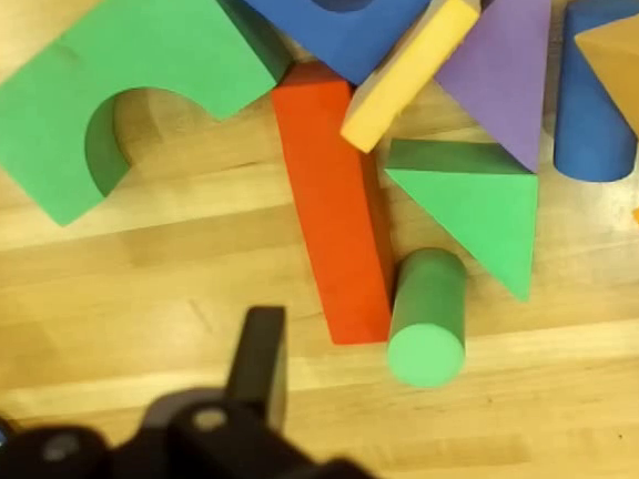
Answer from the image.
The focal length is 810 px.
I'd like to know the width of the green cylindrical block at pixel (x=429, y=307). 35 millimeters
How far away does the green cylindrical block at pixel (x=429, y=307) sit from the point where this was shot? 408 millimeters
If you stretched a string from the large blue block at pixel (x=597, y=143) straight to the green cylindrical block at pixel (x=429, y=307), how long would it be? 115 millimeters
